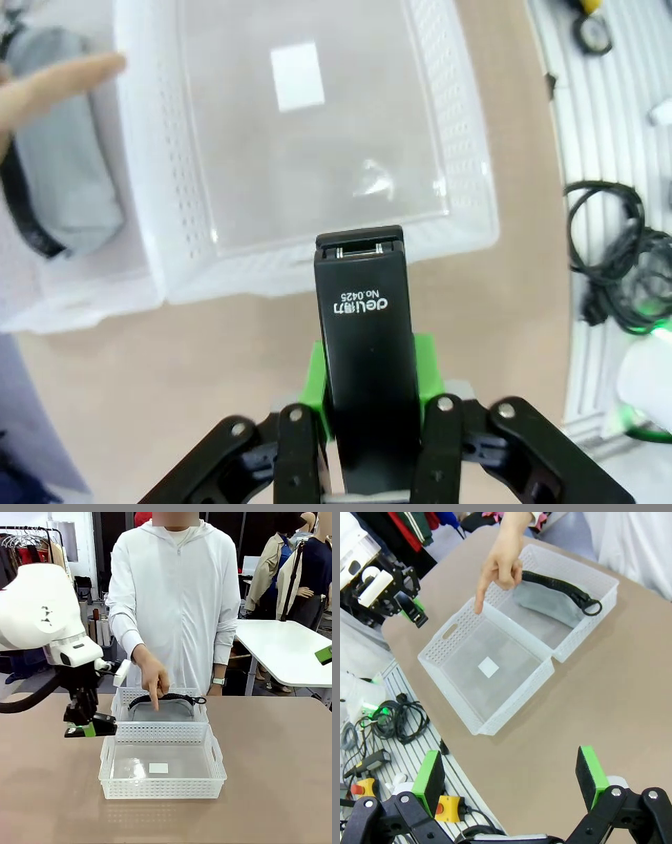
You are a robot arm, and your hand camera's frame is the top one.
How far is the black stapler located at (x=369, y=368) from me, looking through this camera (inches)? Approximately 4.3 inches
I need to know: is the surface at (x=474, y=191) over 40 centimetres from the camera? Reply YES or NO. NO
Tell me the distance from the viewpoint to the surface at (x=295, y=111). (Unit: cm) Approximately 27.4 centimetres
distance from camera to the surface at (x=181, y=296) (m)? Approximately 0.231 metres
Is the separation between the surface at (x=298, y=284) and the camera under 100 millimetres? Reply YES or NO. NO
